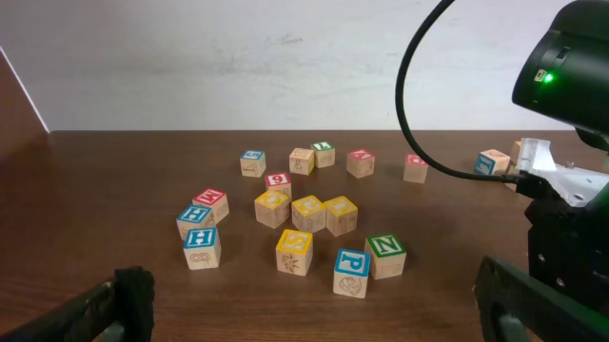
Could a small rightward step, from the camera's view, help line the gripper up with the blue-faced cube @ (202, 242)?
no

To avoid crossing, the arm entering from the image's left edge should take which object, the blue-faced cube @ (202, 242) or the stray cube @ (352, 269)?
the blue-faced cube

